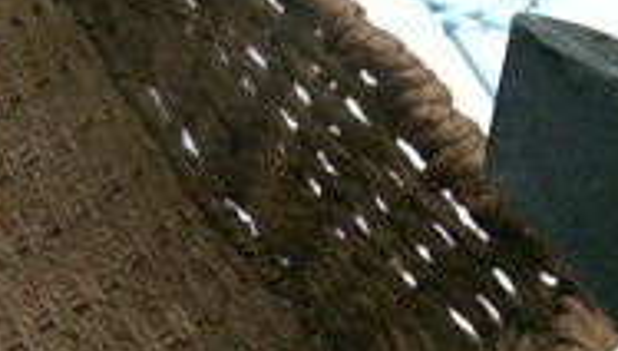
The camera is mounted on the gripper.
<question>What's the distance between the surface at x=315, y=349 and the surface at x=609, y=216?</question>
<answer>about 5.9 in</answer>
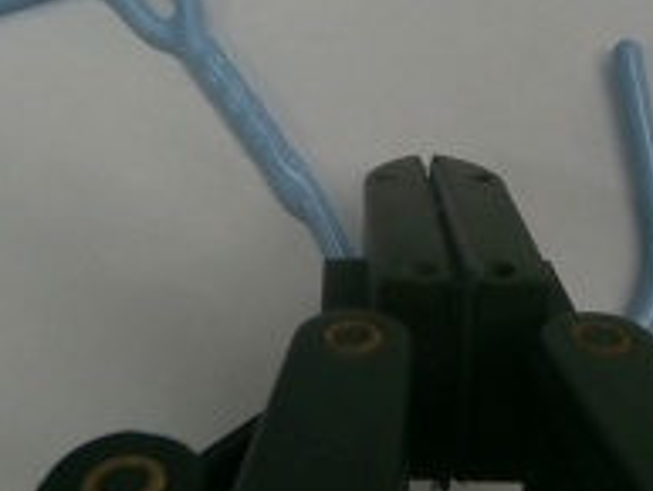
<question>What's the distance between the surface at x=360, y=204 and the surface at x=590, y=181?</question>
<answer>about 1.4 in</answer>
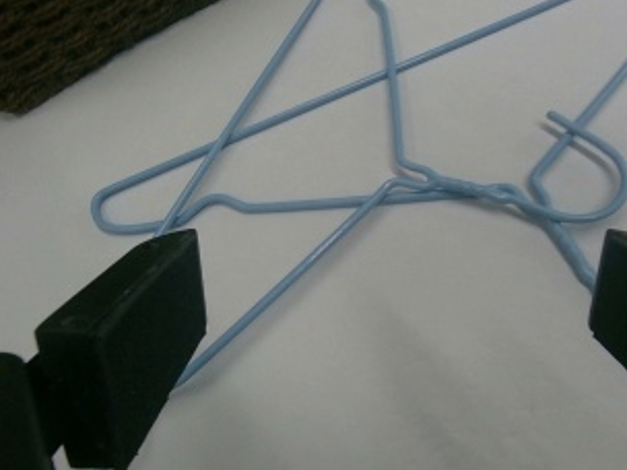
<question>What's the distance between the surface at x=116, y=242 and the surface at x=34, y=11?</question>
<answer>about 5.9 in</answer>
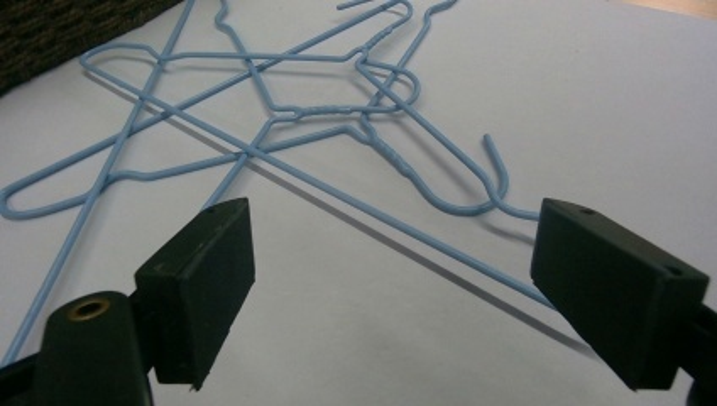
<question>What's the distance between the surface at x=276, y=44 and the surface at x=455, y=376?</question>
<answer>about 10.8 in</answer>
